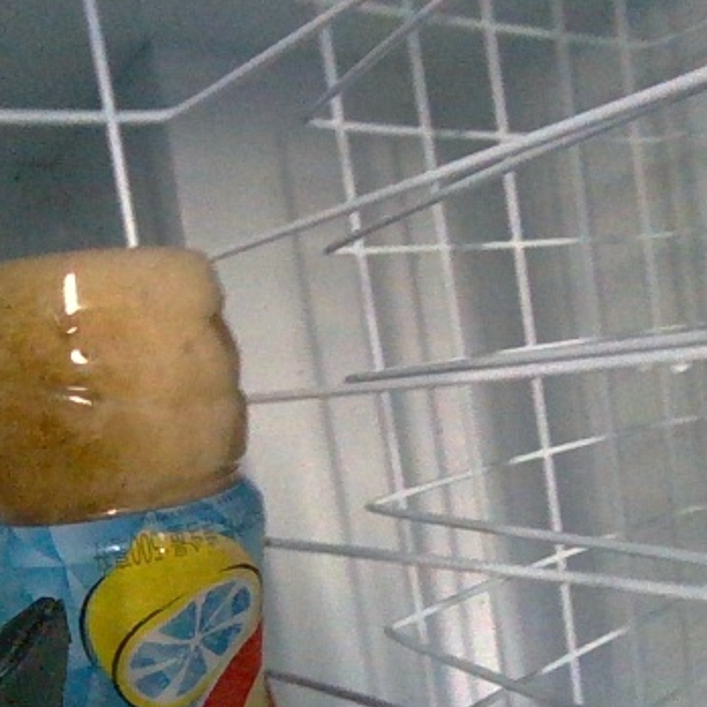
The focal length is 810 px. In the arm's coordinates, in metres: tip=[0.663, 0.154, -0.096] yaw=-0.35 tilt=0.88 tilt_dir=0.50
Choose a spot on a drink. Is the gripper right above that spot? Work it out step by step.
Drink: pixel (135, 624)
Going straight down, the gripper lands at: (159, 593)
Gap right in the image ≈ -0.003 m
Gap up in the image ≈ -0.005 m
Image right, in the arm's axes = (cos(yaw), sin(yaw)) = (cos(-0.35), sin(-0.35)) = (0.939, -0.343)
Image up, in the arm's axes = (-sin(yaw), cos(yaw)) = (0.343, 0.939)
Move = gap right · image right + gap up · image up = -0.003 · (0.939, -0.343) + (-0.005) · (0.343, 0.939) = (-0.005, -0.004) m
Target = tip + move = (0.663, 0.154) + (-0.005, -0.004) = (0.658, 0.150) m
Distance to move = √((-0.005)² + (-0.004)²) = 0.006 m
Lined up (within 0.02 m)? 0.006 < 0.02, so yes
